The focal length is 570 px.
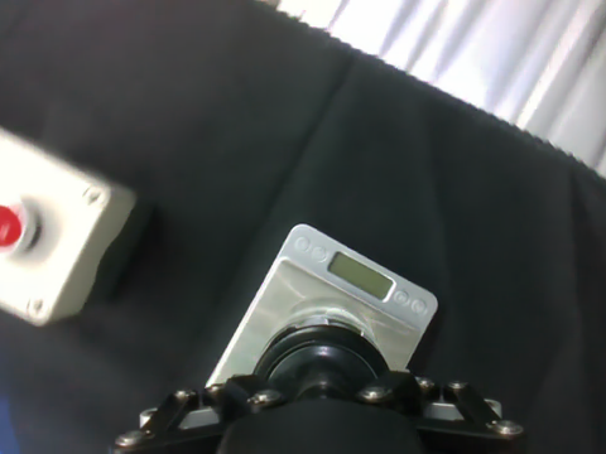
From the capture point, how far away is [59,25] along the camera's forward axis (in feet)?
1.270

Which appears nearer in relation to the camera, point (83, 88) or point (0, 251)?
point (0, 251)

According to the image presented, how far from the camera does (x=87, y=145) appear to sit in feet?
1.261

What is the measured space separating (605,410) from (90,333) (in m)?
0.341

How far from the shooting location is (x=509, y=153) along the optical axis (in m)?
0.374

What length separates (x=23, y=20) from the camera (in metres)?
0.388

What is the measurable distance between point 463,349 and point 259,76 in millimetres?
227

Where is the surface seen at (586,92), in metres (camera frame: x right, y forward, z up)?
(0.192, 0.378, 0.091)

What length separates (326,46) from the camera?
0.382m

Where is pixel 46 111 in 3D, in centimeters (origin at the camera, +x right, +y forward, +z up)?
(-16.9, 38.5, 7.6)

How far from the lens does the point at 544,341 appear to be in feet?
1.218

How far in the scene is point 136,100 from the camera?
1.262 ft

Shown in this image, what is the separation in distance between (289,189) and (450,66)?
137 millimetres

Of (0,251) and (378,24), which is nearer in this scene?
(0,251)

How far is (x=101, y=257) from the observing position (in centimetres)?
32.6

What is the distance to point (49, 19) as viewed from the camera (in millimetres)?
387

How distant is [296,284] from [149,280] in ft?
0.319

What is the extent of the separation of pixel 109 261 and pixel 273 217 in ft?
0.344

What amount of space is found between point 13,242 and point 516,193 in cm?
29.7

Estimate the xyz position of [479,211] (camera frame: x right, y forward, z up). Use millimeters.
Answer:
(117, 374, 10)
